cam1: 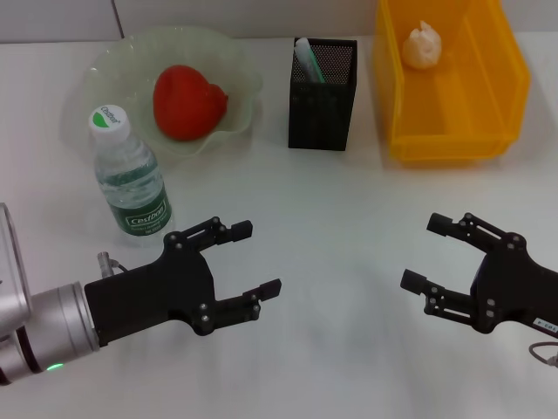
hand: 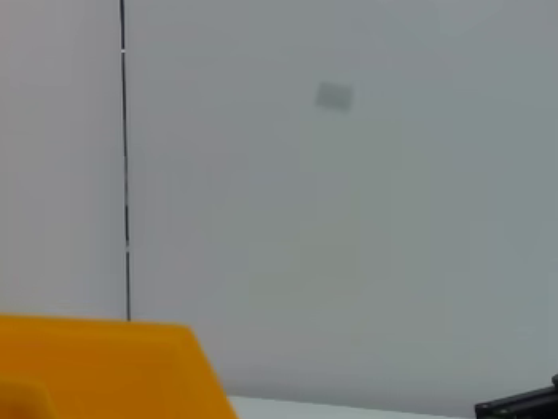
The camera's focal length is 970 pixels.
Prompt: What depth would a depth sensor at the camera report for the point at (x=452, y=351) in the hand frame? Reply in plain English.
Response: Close to 80.7 centimetres.

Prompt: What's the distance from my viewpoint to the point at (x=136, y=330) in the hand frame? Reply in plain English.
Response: I'd estimate 51.2 centimetres.

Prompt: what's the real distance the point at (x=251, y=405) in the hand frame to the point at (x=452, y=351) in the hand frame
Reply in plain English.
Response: I get 17.4 centimetres.

